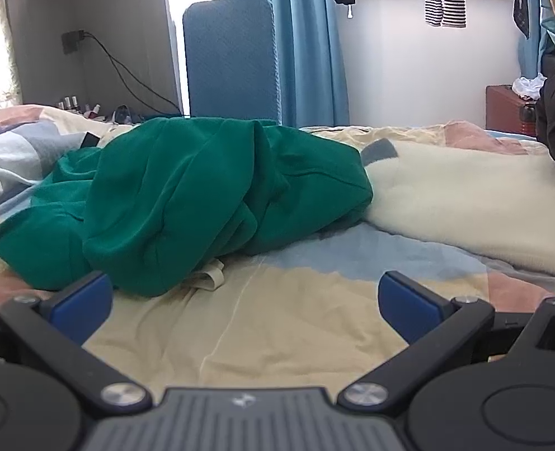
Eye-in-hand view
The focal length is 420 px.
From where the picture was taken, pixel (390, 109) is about 219.4 cm away.
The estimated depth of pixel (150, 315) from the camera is 35.6 cm.
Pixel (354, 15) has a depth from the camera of 199.9 cm.
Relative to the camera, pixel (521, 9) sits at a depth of 115.6 cm.
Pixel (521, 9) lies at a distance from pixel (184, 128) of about 138.1 cm.
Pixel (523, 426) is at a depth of 4.8 cm.
